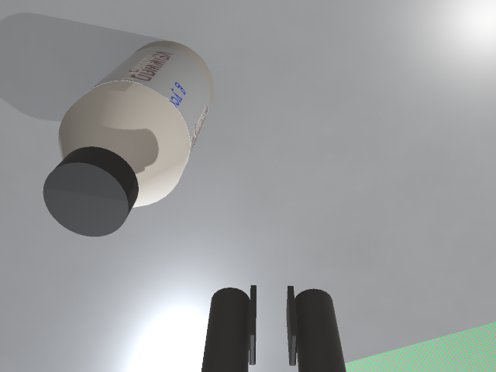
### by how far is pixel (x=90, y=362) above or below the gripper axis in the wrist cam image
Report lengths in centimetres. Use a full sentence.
Relative to where the jaws point in the wrist view, pixel (x=90, y=362) is 23.7 cm down.

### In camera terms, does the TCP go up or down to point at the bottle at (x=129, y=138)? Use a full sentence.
From the wrist cam's viewpoint, getting the tool on the bottle at (x=129, y=138) means going up.

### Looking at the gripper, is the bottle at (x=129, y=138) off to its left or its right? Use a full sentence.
From the hand's current position, the bottle at (x=129, y=138) is to the left.

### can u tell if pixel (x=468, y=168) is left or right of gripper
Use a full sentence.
The side of the gripper that pixel (x=468, y=168) is on is the right.

